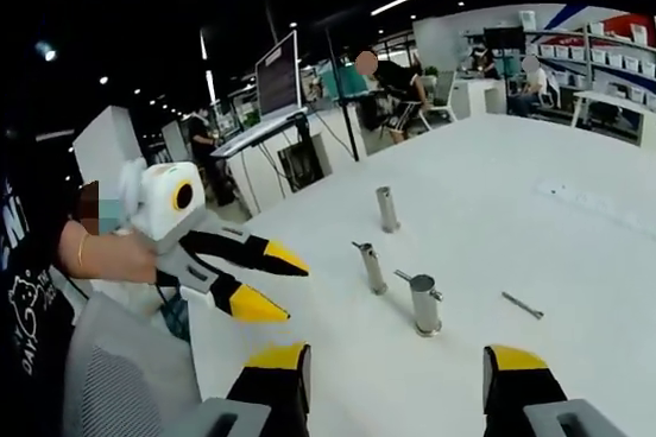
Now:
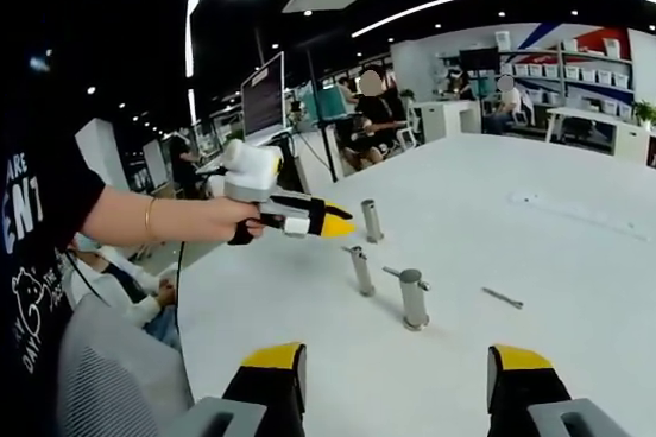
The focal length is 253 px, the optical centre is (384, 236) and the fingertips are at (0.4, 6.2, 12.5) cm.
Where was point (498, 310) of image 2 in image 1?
[516, 319]
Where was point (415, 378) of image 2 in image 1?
[422, 388]
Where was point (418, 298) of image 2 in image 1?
[431, 305]
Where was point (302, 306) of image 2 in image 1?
[311, 303]
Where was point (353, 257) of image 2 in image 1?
[363, 254]
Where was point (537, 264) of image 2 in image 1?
[560, 267]
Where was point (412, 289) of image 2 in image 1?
[424, 297]
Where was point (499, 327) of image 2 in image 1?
[515, 335]
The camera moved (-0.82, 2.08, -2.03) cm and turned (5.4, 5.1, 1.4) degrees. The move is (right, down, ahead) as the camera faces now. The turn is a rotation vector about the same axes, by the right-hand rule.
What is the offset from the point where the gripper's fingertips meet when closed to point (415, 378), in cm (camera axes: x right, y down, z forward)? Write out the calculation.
Same point in image 1: (422, 388)
Lens distortion: too large to triangulate
Estimated depth: about 19.2 cm
Right of the camera: about 2.7 cm
Down from the camera: about 12.2 cm
From the fingertips = (right, down, depth) - fingertips = (2.7, 12.2, 19.2) - (0.4, 6.2, 12.5) = (2.3, 6.0, 6.7) cm
Between the fingers? no
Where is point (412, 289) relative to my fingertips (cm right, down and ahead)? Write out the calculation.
Same point in image 1: (424, 297)
Lens distortion: small
Without the rotation = (424, 297) rotated by (-5.4, -5.1, -1.4) degrees = (404, 321)
Parallax in y = 321 - 289 = 32 px
Pixels from centre = 321 - 236 = 85 px
Depth = (focal length * move down - pixels from centre * move ahead) / parallax = (253 * 2.08 - 85 * (-2.03)) / 32 = (526.24 - (-172.55)) / 32 = 698.79 / 32 = 21.8 cm
Right of the camera = (x - centre x) * depth / focal length = (412 - 384) * 21.8 / 253 = 2.4 cm
Down from the camera = (y - centre y) * depth / focal length = (289 - 236) * 21.8 / 253 = 4.6 cm
From the fingertips = (right, down, depth) - fingertips = (2.4, 4.6, 21.8) - (0.4, 6.2, 12.5) = (2.0, -1.6, 9.3) cm
Between the fingers? no
